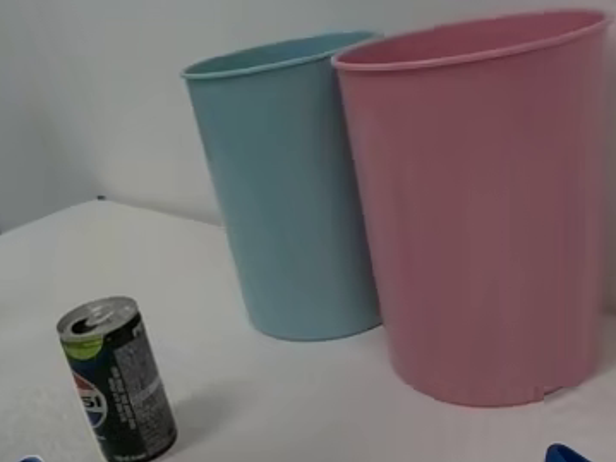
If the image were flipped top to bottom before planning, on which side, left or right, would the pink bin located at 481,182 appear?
right

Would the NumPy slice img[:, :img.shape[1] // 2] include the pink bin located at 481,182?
no

